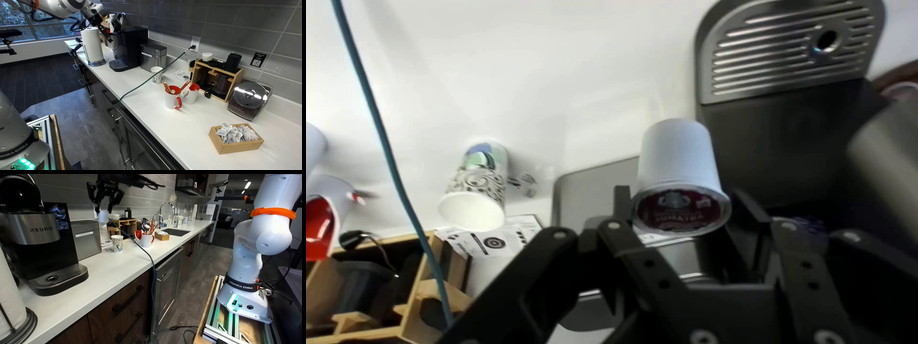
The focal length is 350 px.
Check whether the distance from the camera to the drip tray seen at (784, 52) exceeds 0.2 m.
Yep.
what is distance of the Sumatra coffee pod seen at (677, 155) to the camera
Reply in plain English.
0.167 m from the camera.
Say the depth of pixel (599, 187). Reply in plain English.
The depth is 0.550 m.
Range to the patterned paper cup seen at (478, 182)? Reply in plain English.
The patterned paper cup seen at (478, 182) sits about 0.469 m away.
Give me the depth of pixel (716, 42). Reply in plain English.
0.382 m, roughly.
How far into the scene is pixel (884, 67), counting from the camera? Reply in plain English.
The depth is 0.469 m.
